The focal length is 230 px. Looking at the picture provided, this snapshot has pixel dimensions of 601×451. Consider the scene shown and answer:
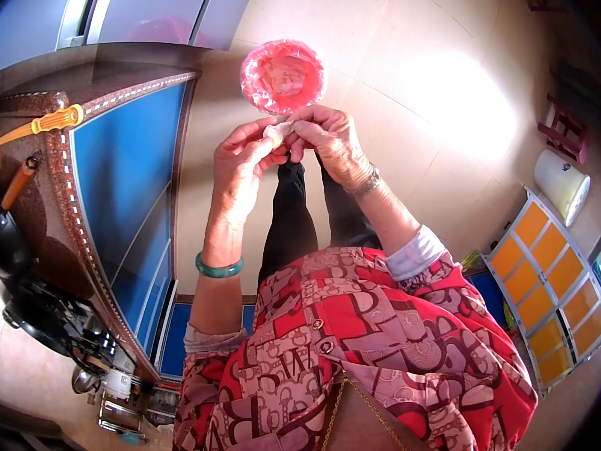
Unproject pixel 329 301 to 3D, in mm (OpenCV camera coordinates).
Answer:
(31, 78, 230)

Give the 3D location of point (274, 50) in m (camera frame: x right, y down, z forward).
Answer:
(-0.067, -0.521, 0.542)

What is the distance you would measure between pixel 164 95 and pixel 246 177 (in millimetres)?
593

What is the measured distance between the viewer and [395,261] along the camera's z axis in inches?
11.73

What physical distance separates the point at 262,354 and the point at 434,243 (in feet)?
0.820

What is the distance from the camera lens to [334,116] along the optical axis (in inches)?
9.79

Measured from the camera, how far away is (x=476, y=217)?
4.636ft

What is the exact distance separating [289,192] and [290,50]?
478 millimetres

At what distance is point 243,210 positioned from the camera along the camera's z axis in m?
0.277

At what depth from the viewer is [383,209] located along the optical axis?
10.90 inches

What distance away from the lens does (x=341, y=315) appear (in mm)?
208

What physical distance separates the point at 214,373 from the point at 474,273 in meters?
2.430

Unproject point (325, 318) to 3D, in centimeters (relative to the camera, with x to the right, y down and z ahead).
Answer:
(2.5, 8.8, 20.8)

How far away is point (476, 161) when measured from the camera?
1.074 metres

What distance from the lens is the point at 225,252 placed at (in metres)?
0.272

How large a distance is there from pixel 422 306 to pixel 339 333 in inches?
3.37

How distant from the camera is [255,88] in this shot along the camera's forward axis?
610 mm

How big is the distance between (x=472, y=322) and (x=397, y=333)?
94mm
